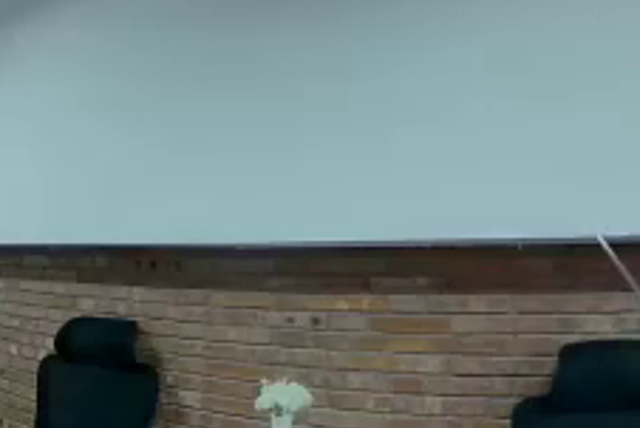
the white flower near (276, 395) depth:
104.1 cm.
